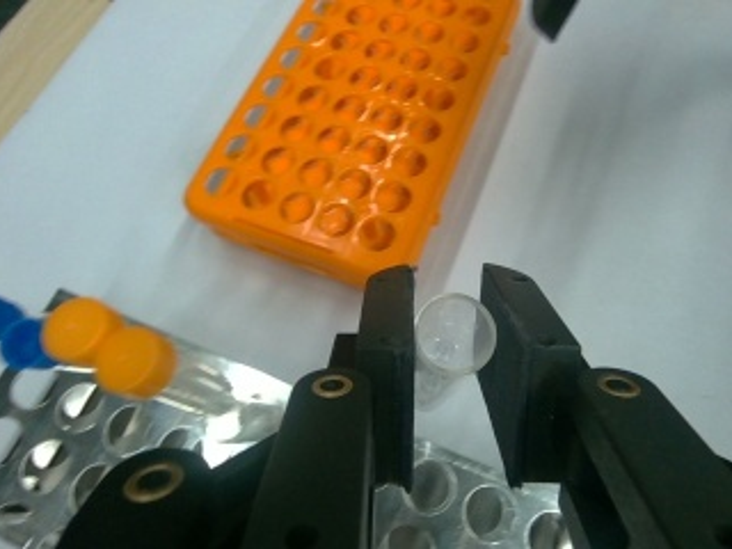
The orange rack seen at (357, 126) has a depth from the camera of eleven inches.
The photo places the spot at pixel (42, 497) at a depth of eight inches.
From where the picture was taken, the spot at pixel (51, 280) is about twelve inches away.
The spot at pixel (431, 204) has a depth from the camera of ten inches.
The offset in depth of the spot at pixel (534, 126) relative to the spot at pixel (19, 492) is five inches.
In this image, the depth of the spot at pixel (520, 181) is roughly twelve inches.
